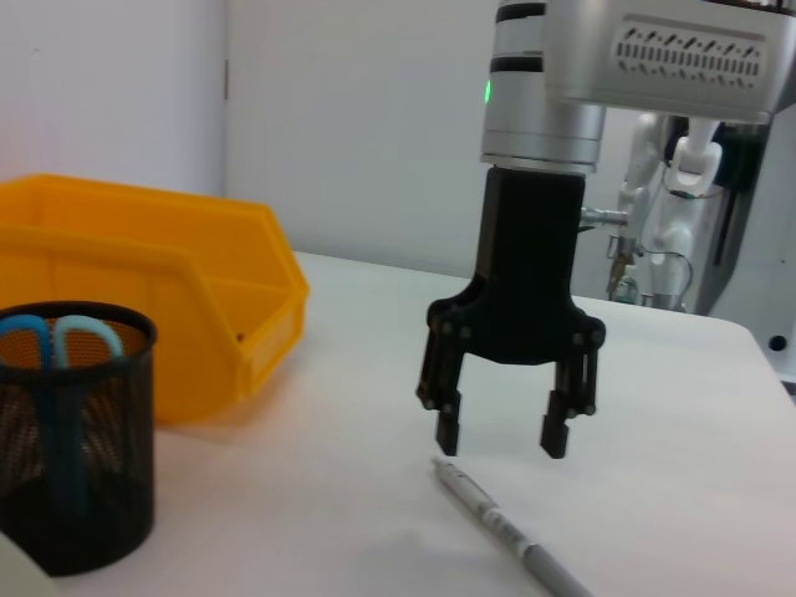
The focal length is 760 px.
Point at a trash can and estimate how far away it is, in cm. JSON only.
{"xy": [161, 286], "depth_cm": 43.5}
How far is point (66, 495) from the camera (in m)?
0.332
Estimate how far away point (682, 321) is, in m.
0.769
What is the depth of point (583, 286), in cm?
269.7
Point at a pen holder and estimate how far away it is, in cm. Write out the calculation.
Position in the image: (74, 460)
Opposite edges: (78, 301), (78, 573)
Span in the image = 573 - 301 = 272 px
Actual span ≈ 12.8 cm
Distance = focal length * actual span / span in the image = 760 * 12.8 / 272 = 35.8 cm
